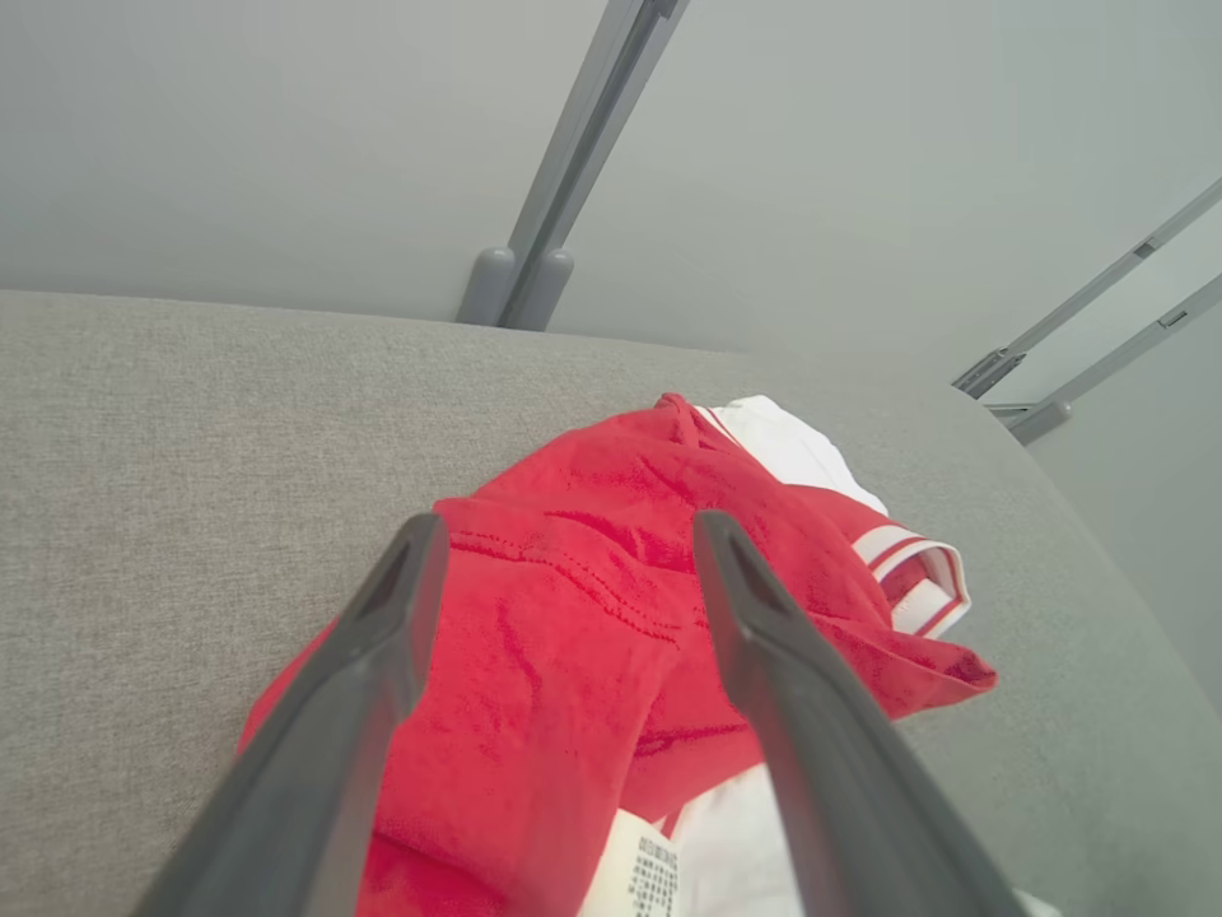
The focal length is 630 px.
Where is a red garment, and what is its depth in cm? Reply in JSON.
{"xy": [575, 724], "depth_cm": 15.8}
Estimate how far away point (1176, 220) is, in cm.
95.3
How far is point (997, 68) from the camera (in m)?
0.62
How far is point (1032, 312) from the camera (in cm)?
108.8
